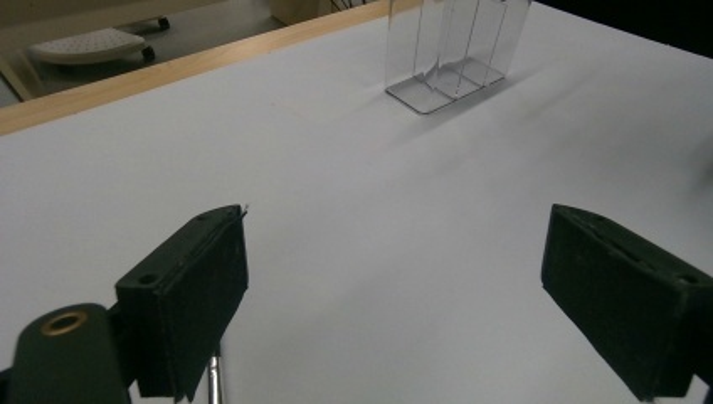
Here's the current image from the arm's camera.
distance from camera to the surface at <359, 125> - 13 in
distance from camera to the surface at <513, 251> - 9 in
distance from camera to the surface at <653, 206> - 10 in
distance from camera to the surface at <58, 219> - 10 in
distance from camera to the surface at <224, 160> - 11 in
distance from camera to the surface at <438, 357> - 7 in
